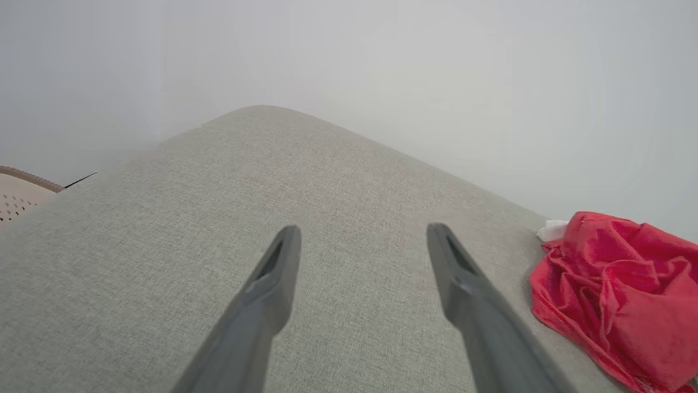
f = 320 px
Seen from the camera, pixel (310, 204) lies at a depth of thirty-two centimetres.
The real-world distance between pixel (324, 80) and pixel (310, 204) is approximately forty centimetres.
From the viewpoint, pixel (372, 56) is farther than pixel (143, 163) by approximately twenty-eight centimetres.
The scene depth at pixel (209, 195) is thirty centimetres.
